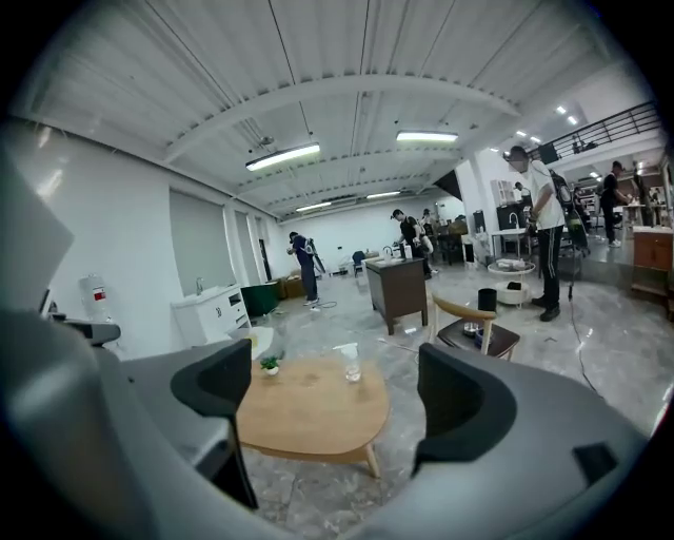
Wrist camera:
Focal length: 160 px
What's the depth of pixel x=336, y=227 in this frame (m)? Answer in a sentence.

It's about 4.56 m away.

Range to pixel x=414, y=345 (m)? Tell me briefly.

Estimated at 1.33 m.

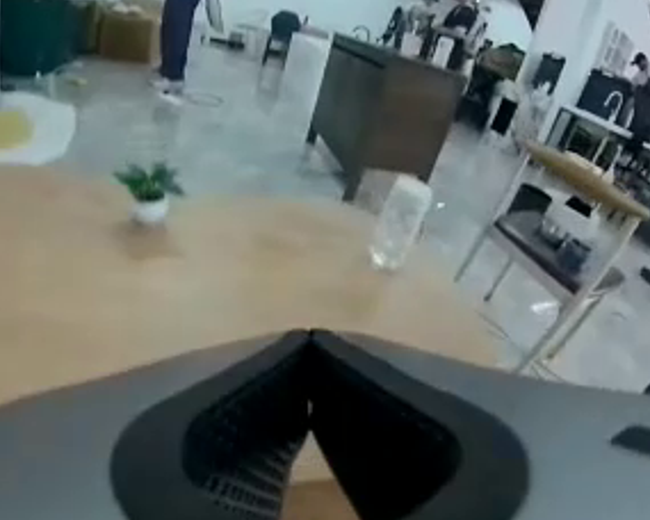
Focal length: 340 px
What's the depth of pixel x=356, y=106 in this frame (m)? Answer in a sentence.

It's about 1.58 m away.

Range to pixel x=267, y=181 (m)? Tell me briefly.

Estimated at 1.68 m.

